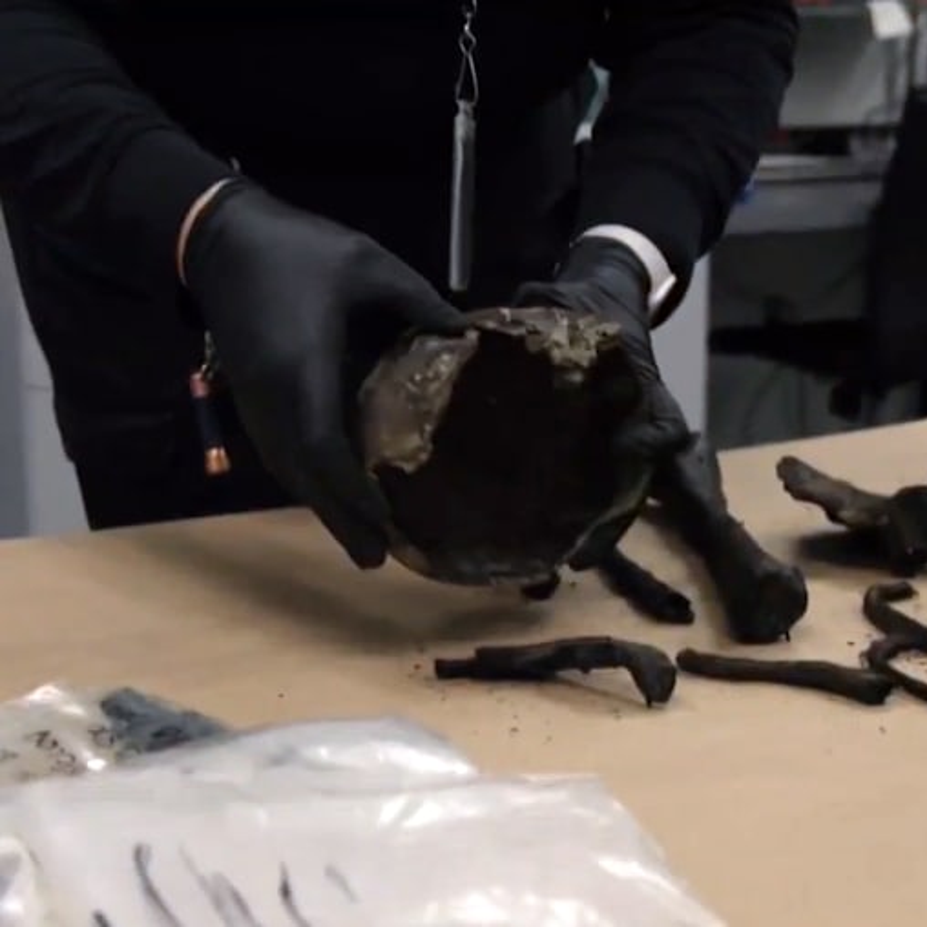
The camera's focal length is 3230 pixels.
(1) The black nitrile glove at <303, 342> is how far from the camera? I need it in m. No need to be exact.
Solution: Estimated at 2.0 meters.
